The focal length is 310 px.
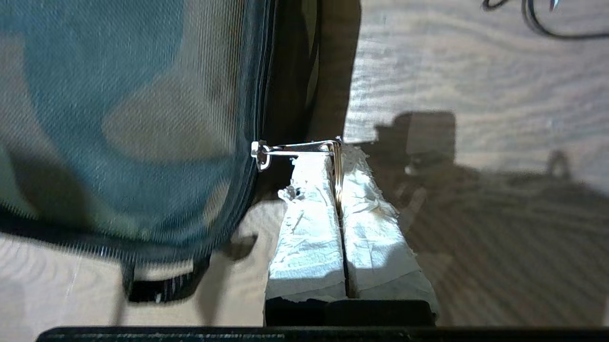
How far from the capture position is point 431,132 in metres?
0.271

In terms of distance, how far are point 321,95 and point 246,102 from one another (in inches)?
6.73

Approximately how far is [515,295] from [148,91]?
327 mm

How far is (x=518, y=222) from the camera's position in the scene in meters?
0.268

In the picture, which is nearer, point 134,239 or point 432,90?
point 134,239

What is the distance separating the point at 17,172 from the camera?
0.138m

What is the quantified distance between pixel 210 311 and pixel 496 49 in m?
0.367

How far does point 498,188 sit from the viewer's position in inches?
10.55

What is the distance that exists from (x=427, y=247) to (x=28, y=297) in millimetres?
446

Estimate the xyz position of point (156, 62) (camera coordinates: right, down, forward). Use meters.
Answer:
(-0.057, -0.042, 0.115)

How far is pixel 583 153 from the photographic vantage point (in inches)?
10.04

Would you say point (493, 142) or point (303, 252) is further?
point (493, 142)

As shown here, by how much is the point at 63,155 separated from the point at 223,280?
0.221 metres

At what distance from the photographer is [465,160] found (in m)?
0.269

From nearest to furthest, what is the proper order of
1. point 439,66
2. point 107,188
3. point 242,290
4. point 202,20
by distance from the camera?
point 202,20 → point 107,188 → point 439,66 → point 242,290

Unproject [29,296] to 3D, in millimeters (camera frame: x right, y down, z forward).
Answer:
(-320, 143, 353)

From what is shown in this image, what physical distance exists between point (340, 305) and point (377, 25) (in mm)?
259

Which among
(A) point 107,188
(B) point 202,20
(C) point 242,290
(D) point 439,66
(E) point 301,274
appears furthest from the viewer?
(C) point 242,290

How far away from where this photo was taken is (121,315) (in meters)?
0.339

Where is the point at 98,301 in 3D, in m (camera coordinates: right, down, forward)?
(-0.232, 0.144, 0.341)

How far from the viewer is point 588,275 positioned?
265 mm

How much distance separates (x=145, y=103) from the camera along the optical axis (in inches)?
4.73
